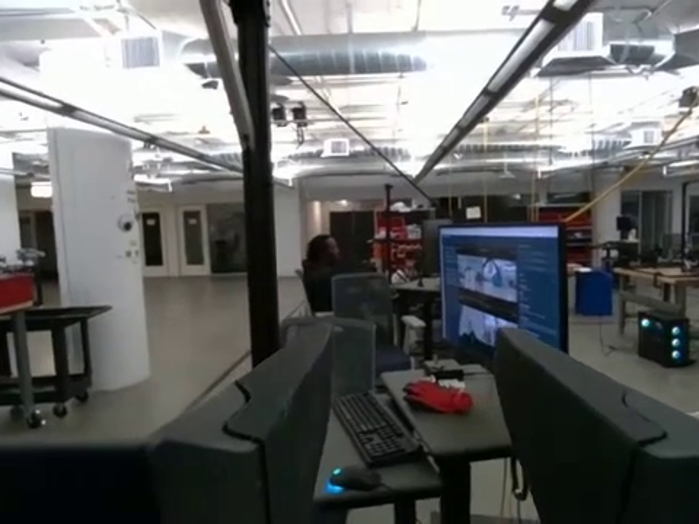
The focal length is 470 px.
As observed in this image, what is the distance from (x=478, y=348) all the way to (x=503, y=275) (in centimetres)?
28.0

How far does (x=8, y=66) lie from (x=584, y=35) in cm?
431.7

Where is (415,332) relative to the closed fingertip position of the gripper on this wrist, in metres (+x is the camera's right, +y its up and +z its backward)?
(0.516, -0.545, -3.645)

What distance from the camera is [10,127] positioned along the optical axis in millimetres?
4774

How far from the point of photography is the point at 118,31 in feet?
11.740

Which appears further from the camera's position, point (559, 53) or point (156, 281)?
point (156, 281)

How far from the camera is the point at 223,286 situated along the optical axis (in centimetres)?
593.7

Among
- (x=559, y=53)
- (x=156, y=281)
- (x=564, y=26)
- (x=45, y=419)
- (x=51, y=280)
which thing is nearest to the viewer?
(x=564, y=26)

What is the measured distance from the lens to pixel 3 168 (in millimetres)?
4967

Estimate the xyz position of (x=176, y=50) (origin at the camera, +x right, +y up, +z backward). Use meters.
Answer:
(-1.300, 1.599, -3.620)

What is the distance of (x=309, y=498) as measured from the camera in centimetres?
8.6

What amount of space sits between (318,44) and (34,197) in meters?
3.716

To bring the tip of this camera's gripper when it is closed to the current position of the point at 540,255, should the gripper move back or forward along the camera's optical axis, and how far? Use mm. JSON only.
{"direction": "forward", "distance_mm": 932}

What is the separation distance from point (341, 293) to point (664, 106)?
439.1cm

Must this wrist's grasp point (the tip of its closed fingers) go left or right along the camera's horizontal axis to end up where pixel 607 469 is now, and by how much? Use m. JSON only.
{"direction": "right", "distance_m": 0.020}

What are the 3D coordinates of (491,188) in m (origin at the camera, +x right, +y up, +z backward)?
(1.759, 0.907, -5.775)

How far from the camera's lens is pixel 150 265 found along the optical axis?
5685 mm

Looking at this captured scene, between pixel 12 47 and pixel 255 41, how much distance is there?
4.100 meters

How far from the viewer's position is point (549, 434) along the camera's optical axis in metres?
0.078

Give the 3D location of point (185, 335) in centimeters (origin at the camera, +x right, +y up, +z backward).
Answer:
(-190.8, -86.1, -559.7)

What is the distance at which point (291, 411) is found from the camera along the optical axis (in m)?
0.071

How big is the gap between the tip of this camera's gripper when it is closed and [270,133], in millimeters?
643

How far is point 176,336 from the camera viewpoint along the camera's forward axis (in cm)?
560.3

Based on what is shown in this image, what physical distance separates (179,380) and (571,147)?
5.005 meters

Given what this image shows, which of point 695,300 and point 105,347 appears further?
point 695,300

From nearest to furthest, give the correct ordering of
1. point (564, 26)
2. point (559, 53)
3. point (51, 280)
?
point (564, 26), point (559, 53), point (51, 280)

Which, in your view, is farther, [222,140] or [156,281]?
[156,281]
